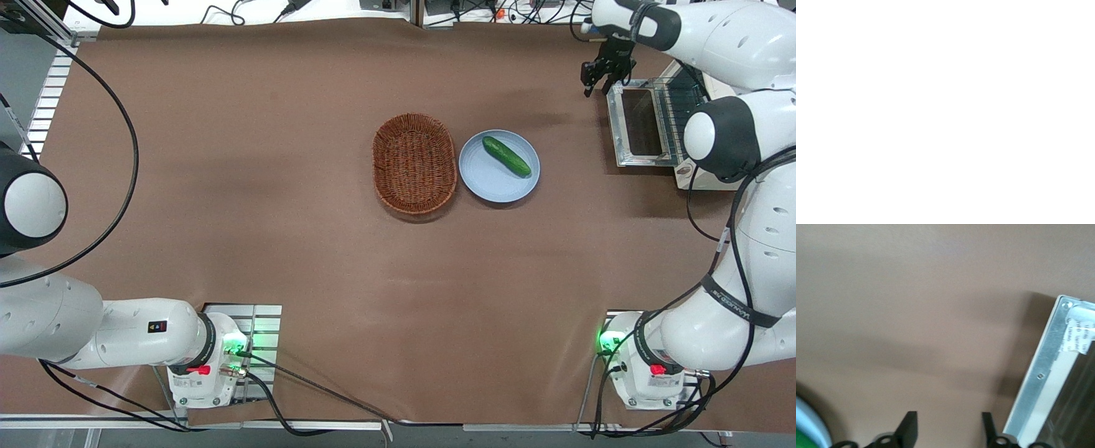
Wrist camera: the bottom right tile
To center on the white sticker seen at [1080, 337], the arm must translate right.
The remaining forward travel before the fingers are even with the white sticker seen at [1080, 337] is 5.8 centimetres.
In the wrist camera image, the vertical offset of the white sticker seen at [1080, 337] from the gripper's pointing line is 5.7 centimetres up.
